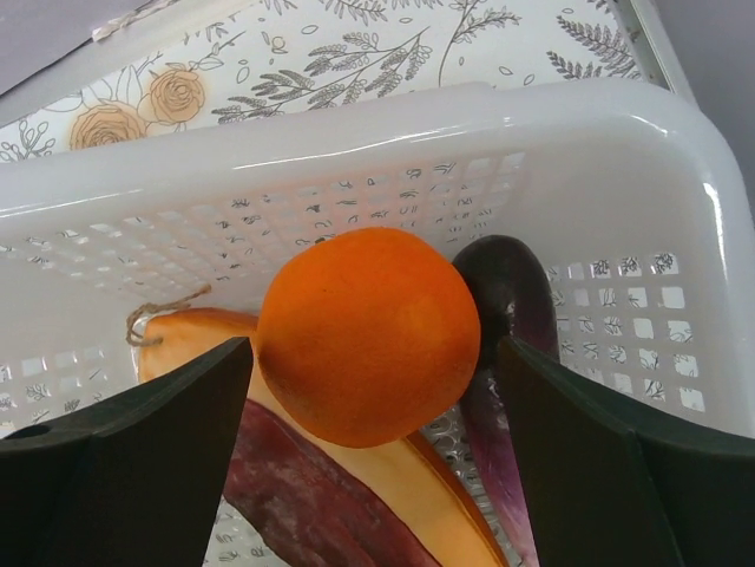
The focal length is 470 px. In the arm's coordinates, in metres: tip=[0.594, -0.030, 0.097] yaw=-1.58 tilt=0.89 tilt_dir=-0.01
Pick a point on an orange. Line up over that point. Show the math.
Orange: at (368, 331)
Going straight down, the gripper lands at: (373, 348)
Error right in the image ≈ -0.001 m
Error up in the image ≈ 0.006 m
Image right, in the arm's axes = (cos(yaw), sin(yaw)) = (cos(-1.58), sin(-1.58)) = (-0.009, -1.000)
Image up, in the arm's axes = (-sin(yaw), cos(yaw)) = (1.000, -0.009)
Move = error right × image right + error up × image up = -0.001 × (-0.009, -1.000) + 0.006 × (1.000, -0.009) = (0.006, 0.001) m
New position = tip + move = (0.594, -0.030) + (0.006, 0.001) = (0.600, -0.029) m
Distance to move = √(0.006² + 0.001²) = 0.006 m
Already lined up (within 0.02 m)? 0.006 < 0.02, so yes
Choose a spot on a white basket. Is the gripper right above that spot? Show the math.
White basket: at (617, 182)
Going straight down, the gripper lands at: (373, 348)
Error right in the image ≈ 0.074 m
Error up in the image ≈ 0.051 m
Image right, in the arm's axes = (cos(yaw), sin(yaw)) = (cos(-1.58), sin(-1.58)) = (-0.009, -1.000)
Image up, in the arm's axes = (-sin(yaw), cos(yaw)) = (1.000, -0.009)
Move = error right × image right + error up × image up = 0.074 × (-0.009, -1.000) + 0.051 × (1.000, -0.009) = (0.050, -0.074) m
New position = tip + move = (0.594, -0.030) + (0.050, -0.074) = (0.644, -0.104) m
Distance to move = √(0.050² + (-0.074)²) = 0.089 m
Lined up (within 0.02 m)? 0.089 ≥ 0.02, so no
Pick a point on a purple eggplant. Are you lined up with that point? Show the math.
Purple eggplant: at (504, 277)
Going straight down, the gripper lands at: (373, 348)
Error right in the image ≈ 0.051 m
Error up in the image ≈ 0.023 m
Image right, in the arm's axes = (cos(yaw), sin(yaw)) = (cos(-1.58), sin(-1.58)) = (-0.009, -1.000)
Image up, in the arm's axes = (-sin(yaw), cos(yaw)) = (1.000, -0.009)
Move = error right × image right + error up × image up = 0.051 × (-0.009, -1.000) + 0.023 × (1.000, -0.009) = (0.023, -0.051) m
New position = tip + move = (0.594, -0.030) + (0.023, -0.051) = (0.617, -0.081) m
Distance to move = √(0.023² + (-0.051)²) = 0.056 m
Lined up (within 0.02 m)? 0.056 ≥ 0.02, so no
